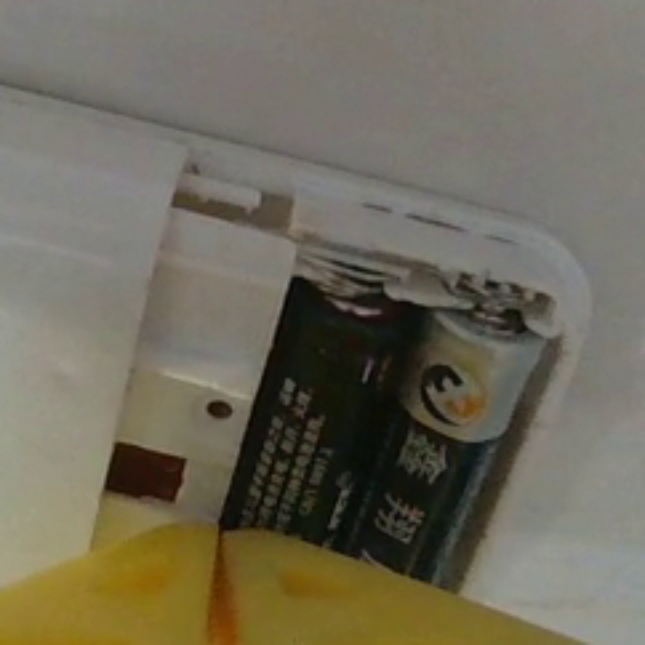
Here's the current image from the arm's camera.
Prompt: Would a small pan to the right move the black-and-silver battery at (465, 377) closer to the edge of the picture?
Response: no

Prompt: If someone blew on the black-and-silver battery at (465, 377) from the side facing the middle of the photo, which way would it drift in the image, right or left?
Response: right

